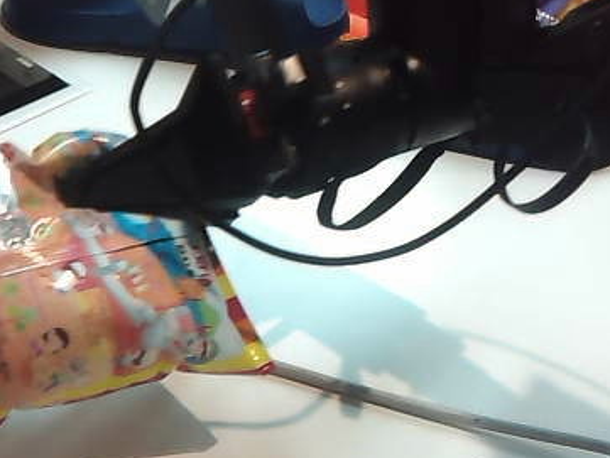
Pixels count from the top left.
<question>In terms of distance from the camera, does the surface at column 137, row 313 exceed the surface at column 467, row 457?</question>
<answer>no</answer>
<question>Depth reading at the surface at column 450, row 303?</question>
<answer>around 19.3in</answer>
<question>Nearer to camera: the surface at column 205, row 185, or the surface at column 87, row 12?</question>
<answer>the surface at column 205, row 185</answer>
<question>What depth would a depth sensor at the camera report for the surface at column 0, row 87?</question>
<answer>around 21.7in</answer>
<question>Give the depth of the surface at column 397, row 281 relative to the camera.</question>
<answer>around 19.4in</answer>
<question>Kindly provide the distance between the surface at column 137, row 313 and the surface at column 87, row 12.</question>
<answer>around 15.5in</answer>
<question>I'm wondering how far the surface at column 450, row 303 is from the surface at column 205, row 185.</question>
<answer>around 9.4in</answer>
